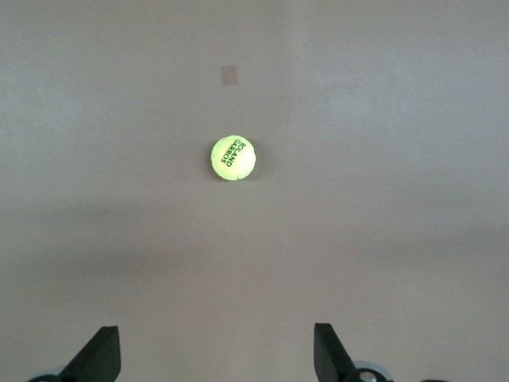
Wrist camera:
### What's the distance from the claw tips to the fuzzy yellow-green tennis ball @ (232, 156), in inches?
~14 inches

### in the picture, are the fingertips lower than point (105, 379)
no

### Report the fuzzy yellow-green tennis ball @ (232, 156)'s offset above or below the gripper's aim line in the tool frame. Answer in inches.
4 inches up

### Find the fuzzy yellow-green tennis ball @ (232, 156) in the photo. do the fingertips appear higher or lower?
lower

